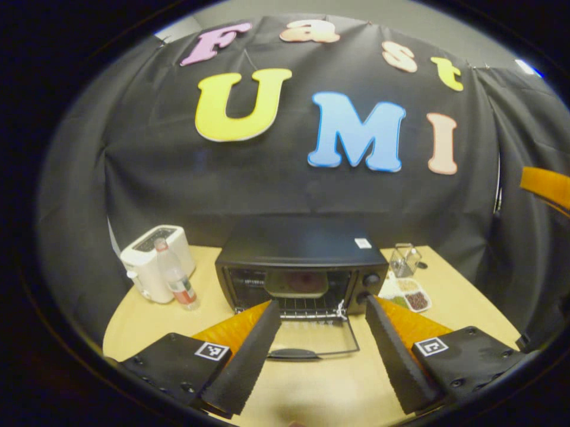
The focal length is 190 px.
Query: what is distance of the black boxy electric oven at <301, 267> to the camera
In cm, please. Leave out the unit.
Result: 33.9
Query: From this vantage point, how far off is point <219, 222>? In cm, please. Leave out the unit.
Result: 72.3
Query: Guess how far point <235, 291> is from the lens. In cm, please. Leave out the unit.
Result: 39.1
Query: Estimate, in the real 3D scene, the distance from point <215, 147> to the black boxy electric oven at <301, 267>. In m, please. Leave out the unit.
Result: 0.532
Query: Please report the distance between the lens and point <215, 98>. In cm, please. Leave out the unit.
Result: 54.3
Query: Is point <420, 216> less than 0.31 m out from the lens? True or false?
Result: False
